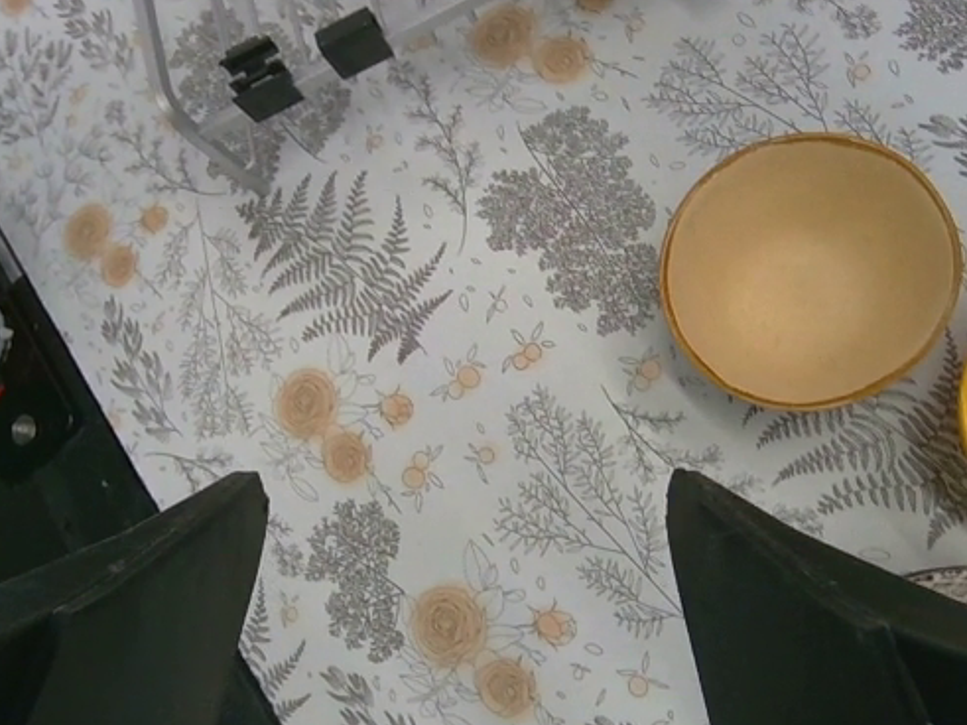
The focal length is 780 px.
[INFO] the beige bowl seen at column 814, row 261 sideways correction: 6.2 inches right
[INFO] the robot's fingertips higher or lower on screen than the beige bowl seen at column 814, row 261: lower
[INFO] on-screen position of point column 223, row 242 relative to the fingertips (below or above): above
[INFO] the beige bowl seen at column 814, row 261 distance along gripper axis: 7.5 inches
